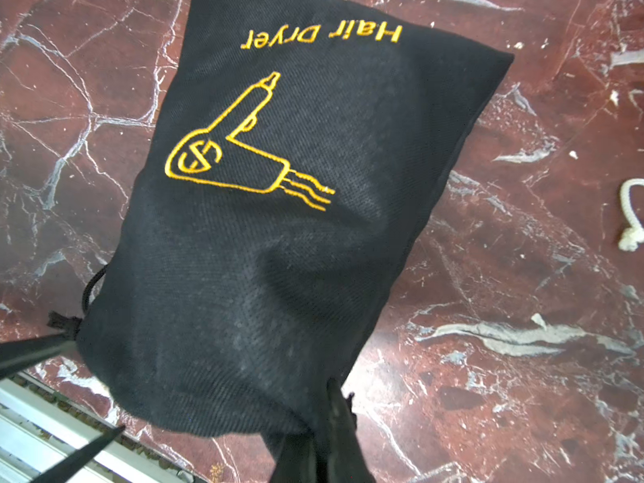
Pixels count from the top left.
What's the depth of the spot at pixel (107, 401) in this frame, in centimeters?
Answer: roughly 21.2 cm
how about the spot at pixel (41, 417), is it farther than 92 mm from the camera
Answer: yes
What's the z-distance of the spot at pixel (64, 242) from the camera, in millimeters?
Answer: roughly 216 mm
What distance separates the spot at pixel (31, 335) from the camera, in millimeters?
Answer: roughly 220 mm
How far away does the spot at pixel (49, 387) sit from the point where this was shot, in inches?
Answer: roughly 8.6 in
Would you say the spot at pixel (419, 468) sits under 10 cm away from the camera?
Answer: no
